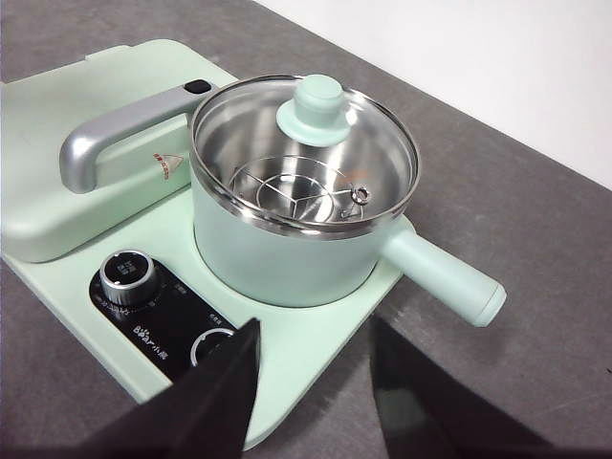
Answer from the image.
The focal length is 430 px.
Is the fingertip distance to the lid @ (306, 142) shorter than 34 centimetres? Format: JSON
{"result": true}
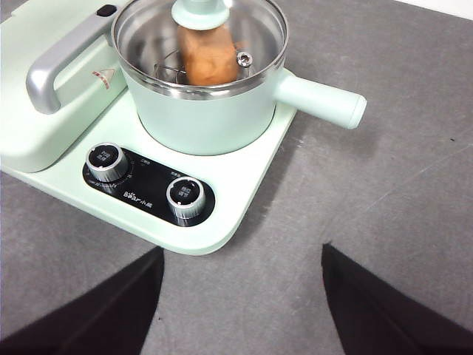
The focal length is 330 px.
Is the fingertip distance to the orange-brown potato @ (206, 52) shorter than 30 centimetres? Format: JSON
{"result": true}
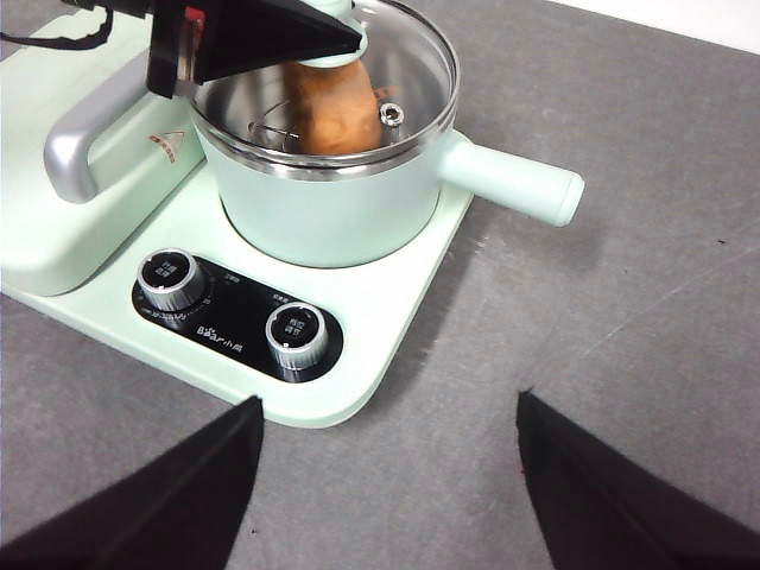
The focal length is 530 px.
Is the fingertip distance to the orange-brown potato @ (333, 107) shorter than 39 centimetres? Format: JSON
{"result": true}
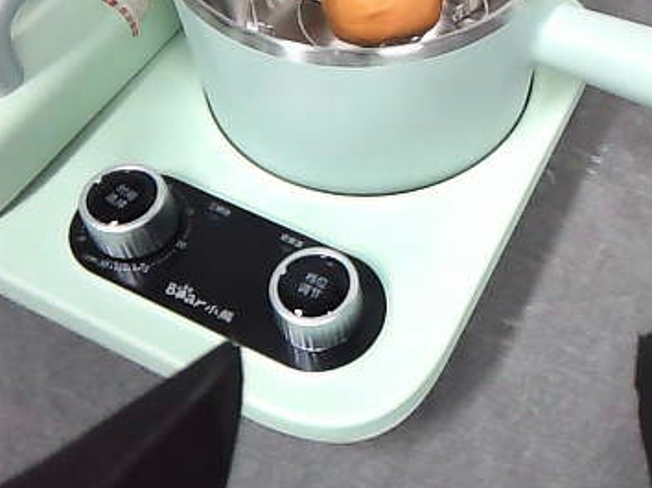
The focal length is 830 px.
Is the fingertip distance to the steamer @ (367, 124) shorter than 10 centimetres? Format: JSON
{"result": false}
